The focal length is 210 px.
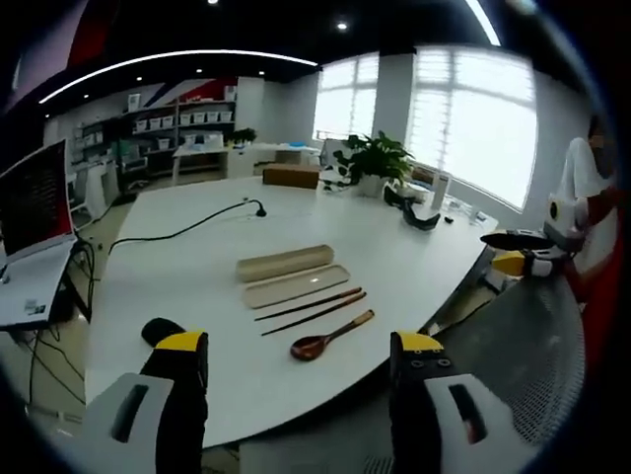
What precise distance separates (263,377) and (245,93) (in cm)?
680.5

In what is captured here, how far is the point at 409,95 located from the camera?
221.1cm

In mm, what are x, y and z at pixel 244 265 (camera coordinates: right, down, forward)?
(-140, 57, 442)

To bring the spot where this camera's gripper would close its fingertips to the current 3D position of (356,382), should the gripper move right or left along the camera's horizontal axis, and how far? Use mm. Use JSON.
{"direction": "right", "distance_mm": 75}

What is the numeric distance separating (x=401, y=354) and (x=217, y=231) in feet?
2.009

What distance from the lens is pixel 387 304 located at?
0.403 meters

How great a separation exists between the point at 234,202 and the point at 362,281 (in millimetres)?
612

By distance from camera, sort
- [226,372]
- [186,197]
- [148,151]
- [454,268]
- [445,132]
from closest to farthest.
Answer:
[226,372]
[454,268]
[186,197]
[445,132]
[148,151]

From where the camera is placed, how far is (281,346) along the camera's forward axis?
0.987 ft

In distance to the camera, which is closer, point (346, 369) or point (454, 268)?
point (346, 369)

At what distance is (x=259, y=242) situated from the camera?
22.60 inches

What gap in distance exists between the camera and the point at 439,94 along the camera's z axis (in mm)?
1867

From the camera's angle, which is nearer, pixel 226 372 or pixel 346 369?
pixel 226 372

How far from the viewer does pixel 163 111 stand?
4076 mm

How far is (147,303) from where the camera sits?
1.034 feet

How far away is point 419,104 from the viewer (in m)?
2.181

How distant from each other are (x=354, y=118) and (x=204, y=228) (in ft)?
12.784

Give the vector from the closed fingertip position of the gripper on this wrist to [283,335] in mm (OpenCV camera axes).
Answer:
(-38, 109, 196)

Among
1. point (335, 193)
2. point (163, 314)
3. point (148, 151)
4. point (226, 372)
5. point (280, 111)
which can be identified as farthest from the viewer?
point (280, 111)

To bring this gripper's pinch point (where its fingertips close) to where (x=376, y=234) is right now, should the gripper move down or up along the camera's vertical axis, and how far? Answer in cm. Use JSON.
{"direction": "up", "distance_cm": 6.6}

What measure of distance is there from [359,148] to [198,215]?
2.908ft

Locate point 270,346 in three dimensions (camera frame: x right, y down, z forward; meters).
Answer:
(-0.059, 0.170, 0.299)

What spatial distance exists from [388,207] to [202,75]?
6.632 m

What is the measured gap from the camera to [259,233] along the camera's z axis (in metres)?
0.618

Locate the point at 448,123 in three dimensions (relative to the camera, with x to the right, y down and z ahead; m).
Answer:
(1.807, -1.477, 1.928)

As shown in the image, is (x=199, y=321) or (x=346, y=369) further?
(x=199, y=321)

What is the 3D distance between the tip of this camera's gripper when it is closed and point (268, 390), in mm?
198
